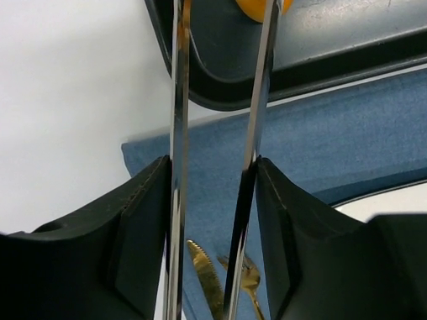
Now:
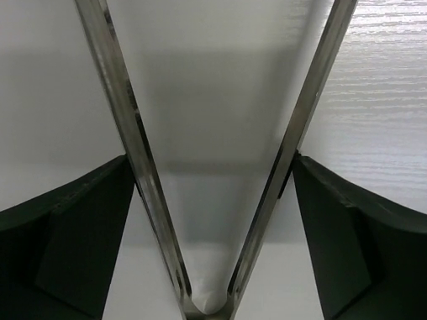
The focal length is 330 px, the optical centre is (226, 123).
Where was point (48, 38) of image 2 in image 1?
out of view
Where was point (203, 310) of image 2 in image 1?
hidden
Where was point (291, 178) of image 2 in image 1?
on the gripper
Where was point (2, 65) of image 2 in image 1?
out of view
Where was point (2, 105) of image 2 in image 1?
out of view
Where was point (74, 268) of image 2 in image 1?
on the gripper
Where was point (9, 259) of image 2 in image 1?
on the gripper
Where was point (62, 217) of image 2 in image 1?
on the gripper
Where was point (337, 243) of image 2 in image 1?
on the gripper
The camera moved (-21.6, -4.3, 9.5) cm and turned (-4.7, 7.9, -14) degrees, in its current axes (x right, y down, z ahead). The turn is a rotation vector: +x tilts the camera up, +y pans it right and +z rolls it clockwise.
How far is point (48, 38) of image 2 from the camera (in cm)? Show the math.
In image 1: out of view, so can't triangulate
Depth ≈ 13.8 cm
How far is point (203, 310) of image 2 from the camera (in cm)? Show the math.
In image 1: hidden, so can't triangulate
Depth ≈ 18.5 cm
